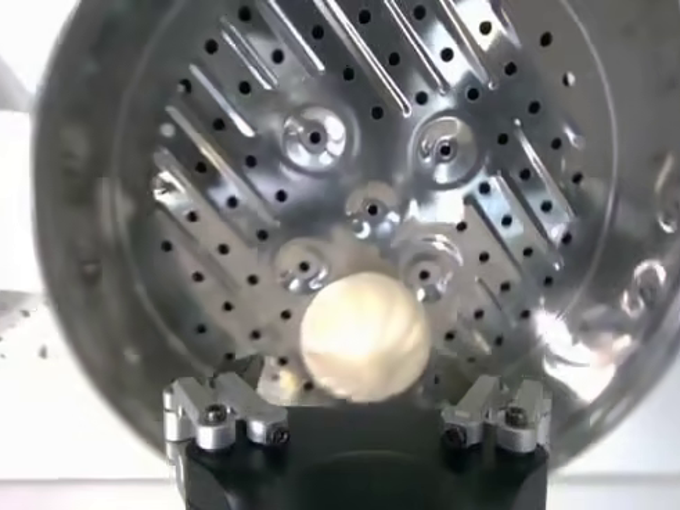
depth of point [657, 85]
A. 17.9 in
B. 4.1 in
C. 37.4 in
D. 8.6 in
D.
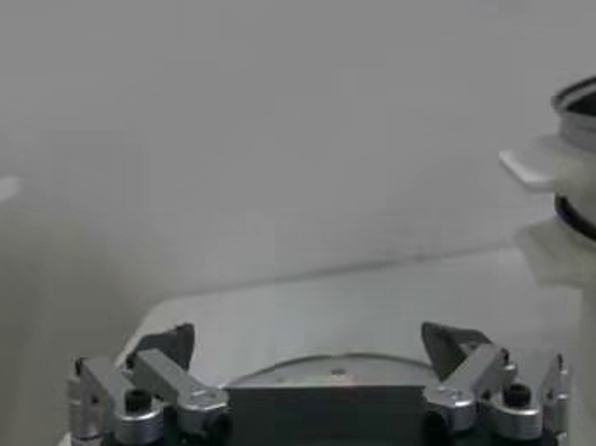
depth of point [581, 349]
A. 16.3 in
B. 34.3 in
A.
